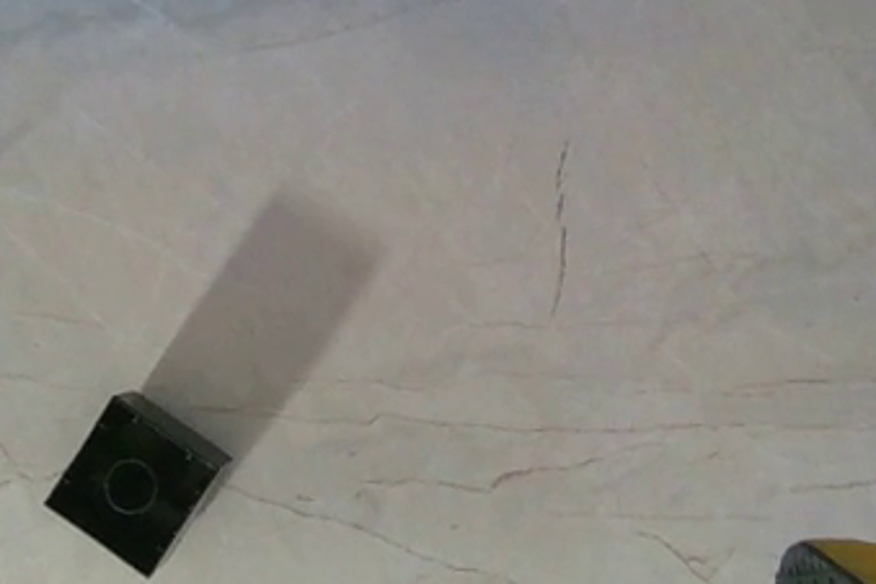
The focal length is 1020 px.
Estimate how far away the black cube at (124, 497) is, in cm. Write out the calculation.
Actual size ≈ 3.4 cm
Edges: (96, 539), (177, 422)
Size in pixels = sqrt((177 - 96)^2 + (539 - 422)^2) = 142 px
Distance = focal length * actual size / size in pixels = 1020 * 3.4 / 142 = 24.4 cm
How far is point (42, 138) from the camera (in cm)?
28.0
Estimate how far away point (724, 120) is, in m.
0.264
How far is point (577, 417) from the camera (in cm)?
26.0
